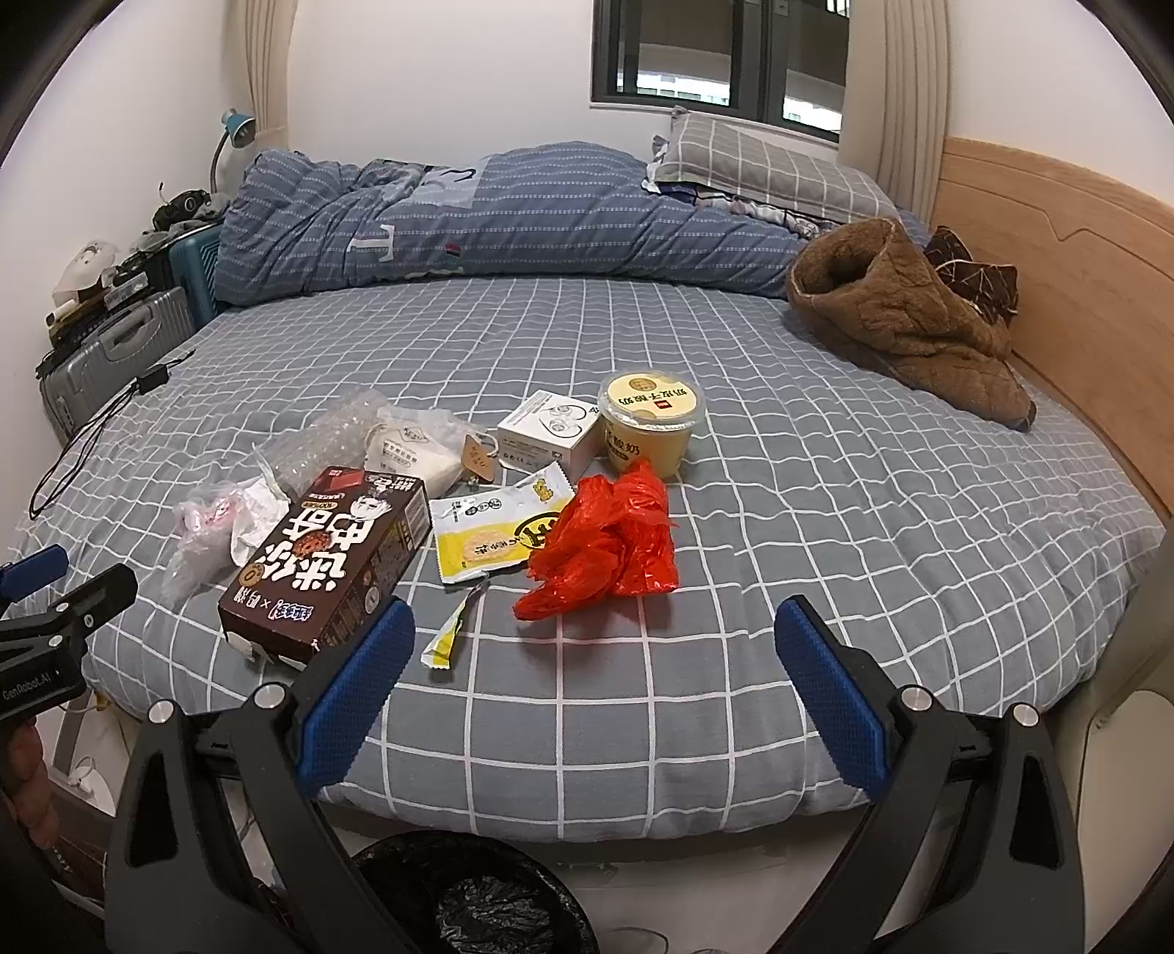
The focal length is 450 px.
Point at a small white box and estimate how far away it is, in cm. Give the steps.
Pixel: (547, 437)
Edge pixels: (499, 423), (600, 444)
Size in pixels = √((600 − 499)² + (444 − 423)²) = 103 px
True size ≈ 8.5 cm
Depth = focal length × true size / size in pixels = 450 × 8.5 / 103 = 37.1 cm
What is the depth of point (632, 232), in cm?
82.3
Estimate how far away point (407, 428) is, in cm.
35.8
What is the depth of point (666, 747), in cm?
20.8
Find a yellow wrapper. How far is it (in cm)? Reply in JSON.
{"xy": [492, 539], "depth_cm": 30.8}
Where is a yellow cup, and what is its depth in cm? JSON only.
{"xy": [650, 422], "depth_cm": 32.9}
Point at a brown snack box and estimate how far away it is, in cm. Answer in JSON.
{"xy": [331, 565], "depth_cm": 22.7}
